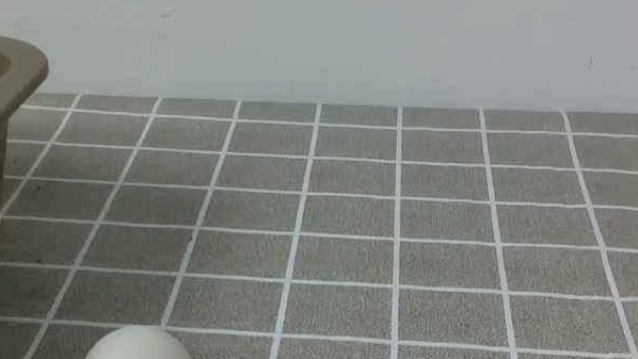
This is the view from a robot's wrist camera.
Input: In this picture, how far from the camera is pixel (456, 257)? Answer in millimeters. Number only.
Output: 453
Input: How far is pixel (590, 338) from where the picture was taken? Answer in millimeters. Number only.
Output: 399
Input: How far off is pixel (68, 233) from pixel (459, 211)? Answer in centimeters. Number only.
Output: 19
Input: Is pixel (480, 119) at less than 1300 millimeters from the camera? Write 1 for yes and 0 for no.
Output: 1
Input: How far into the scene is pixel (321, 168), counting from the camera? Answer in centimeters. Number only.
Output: 53
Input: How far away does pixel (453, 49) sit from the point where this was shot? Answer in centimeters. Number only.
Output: 58
